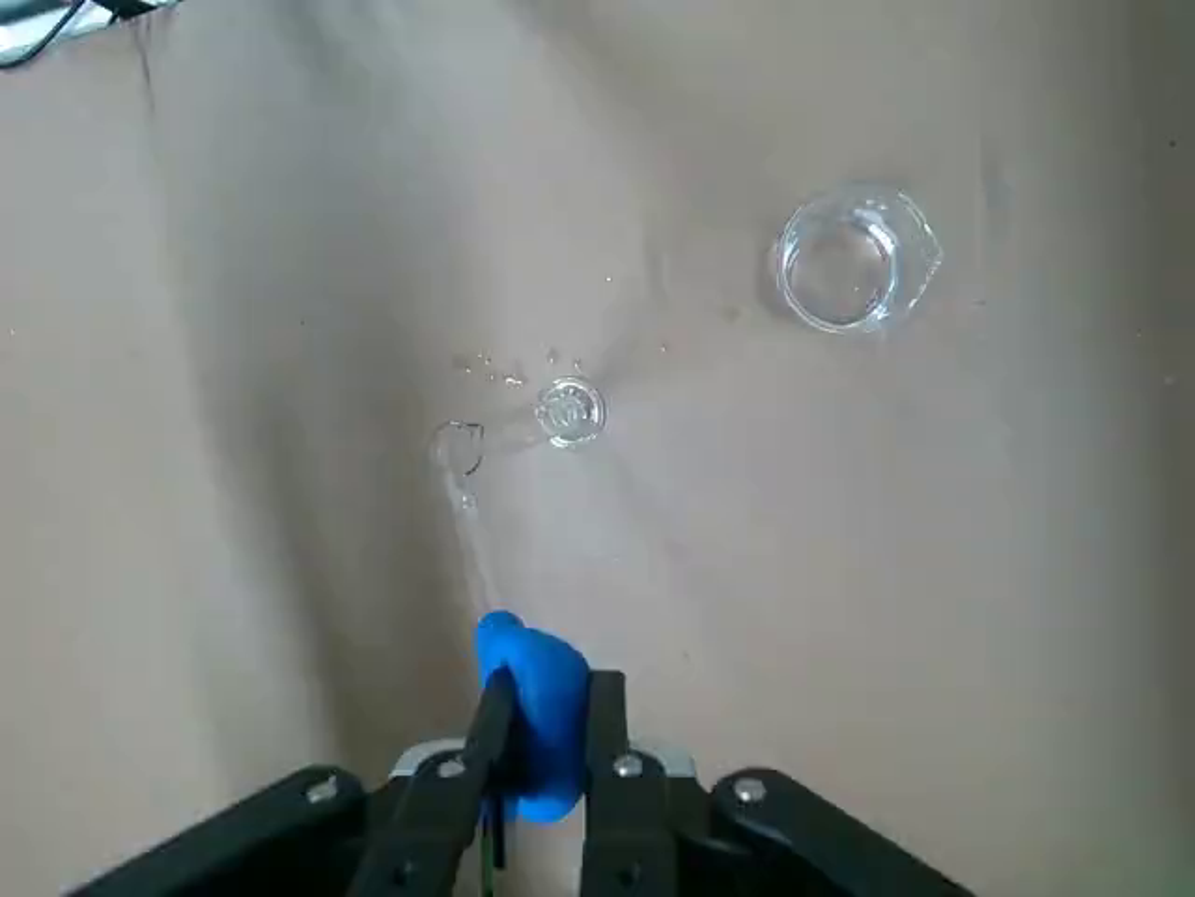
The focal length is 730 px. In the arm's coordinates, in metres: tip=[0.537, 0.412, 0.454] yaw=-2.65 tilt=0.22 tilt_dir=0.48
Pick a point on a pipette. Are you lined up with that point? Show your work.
Pipette: at (527, 683)
Where the gripper would land: (560, 705)
Error right in the picture ≈ -0.002 m
Error up in the picture ≈ 0.011 m
Picture right, in the arm's axes = (cos(yaw), sin(yaw)) = (cos(-2.65), sin(-2.65)) = (-0.882, -0.472)
Picture up, in the arm's axes = (-sin(yaw), cos(yaw)) = (0.472, -0.882)
Move = error right × picture right + error up × picture up = -0.002 × (-0.882, -0.472) + 0.011 × (0.472, -0.882) = (0.007, -0.009) m
Target = tip + move = (0.537, 0.412) + (0.007, -0.009) = (0.544, 0.403) m
Length of the move = √(0.007² + (-0.009)²) = 0.011 m
Lined up (within 0.02 m)? 0.011 < 0.02, so yes
